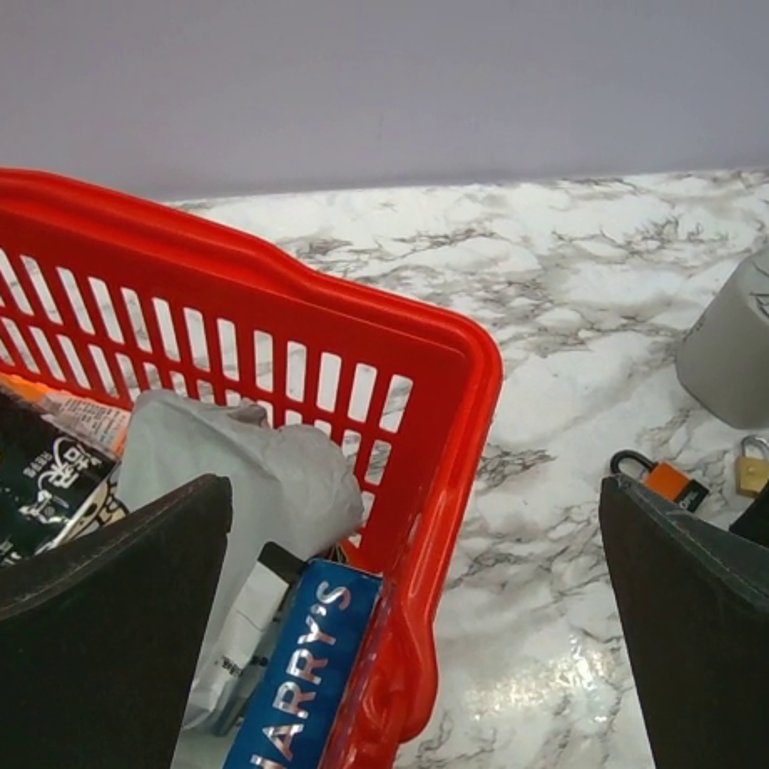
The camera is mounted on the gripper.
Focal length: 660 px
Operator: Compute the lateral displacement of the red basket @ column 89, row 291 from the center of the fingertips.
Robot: 15.3 centimetres to the left
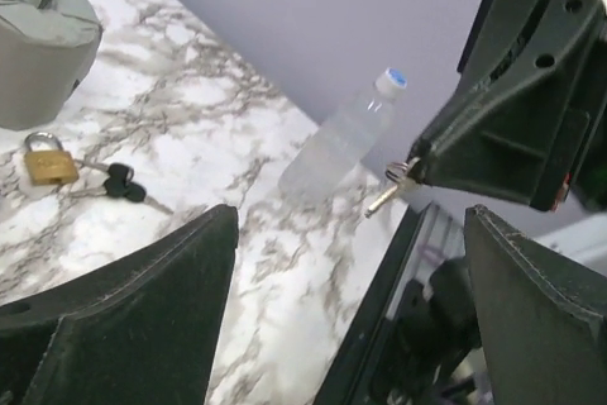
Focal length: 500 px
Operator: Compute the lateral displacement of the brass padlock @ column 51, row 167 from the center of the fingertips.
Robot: 27.9 centimetres to the left
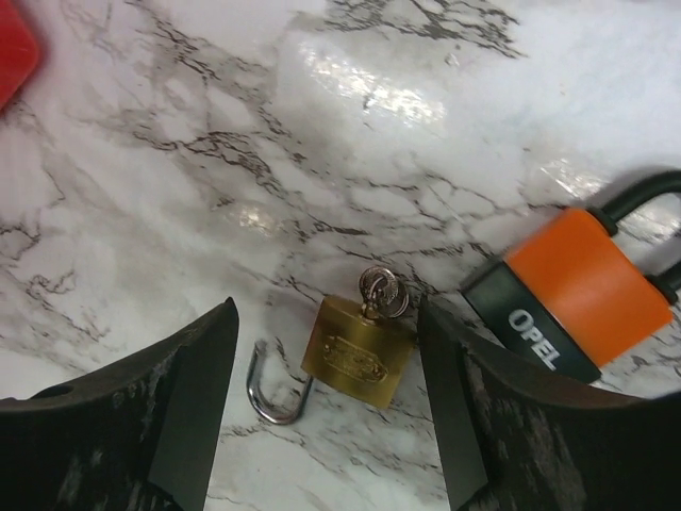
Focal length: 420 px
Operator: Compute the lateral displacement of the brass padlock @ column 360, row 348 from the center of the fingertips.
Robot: 1.2 centimetres to the right
